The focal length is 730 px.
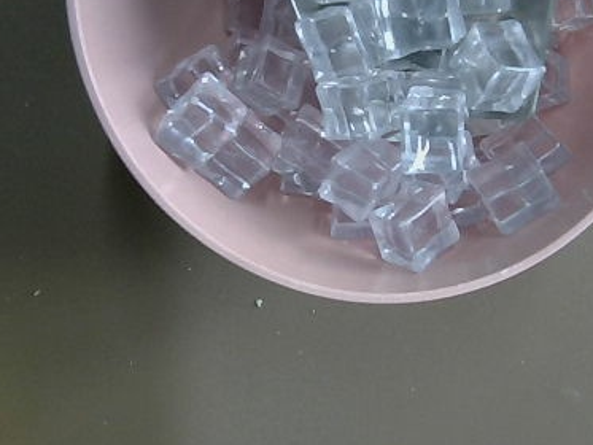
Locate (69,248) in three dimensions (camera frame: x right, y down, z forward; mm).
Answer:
(-102, 12, 341)

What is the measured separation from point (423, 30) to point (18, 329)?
23.0 cm

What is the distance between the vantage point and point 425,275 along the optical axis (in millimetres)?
256

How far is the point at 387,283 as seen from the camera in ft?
0.83

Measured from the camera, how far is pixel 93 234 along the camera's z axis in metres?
0.34

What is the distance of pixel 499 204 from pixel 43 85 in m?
0.20

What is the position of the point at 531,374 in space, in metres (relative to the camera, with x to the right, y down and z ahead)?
(0.115, 0.074, 0.353)

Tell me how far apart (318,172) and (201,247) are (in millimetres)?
90

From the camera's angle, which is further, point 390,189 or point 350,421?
point 350,421

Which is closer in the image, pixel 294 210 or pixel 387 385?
pixel 294 210

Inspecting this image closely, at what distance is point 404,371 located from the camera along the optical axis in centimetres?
35.2

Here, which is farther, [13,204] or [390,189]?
[13,204]

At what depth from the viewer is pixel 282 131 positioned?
278 mm

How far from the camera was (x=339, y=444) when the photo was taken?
0.36 m

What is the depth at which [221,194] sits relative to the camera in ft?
0.91

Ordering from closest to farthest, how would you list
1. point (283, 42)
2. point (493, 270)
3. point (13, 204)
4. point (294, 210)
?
point (493, 270), point (283, 42), point (294, 210), point (13, 204)

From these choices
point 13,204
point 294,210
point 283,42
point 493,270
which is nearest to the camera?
point 493,270

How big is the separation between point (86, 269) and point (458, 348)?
6.99 inches

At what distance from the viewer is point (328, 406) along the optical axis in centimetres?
35.5

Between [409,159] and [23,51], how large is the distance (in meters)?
0.18

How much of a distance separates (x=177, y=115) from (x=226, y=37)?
0.06 metres

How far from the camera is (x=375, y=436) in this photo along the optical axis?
35.7 cm

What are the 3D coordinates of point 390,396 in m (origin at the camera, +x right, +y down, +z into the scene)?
(0.045, 0.084, 0.354)
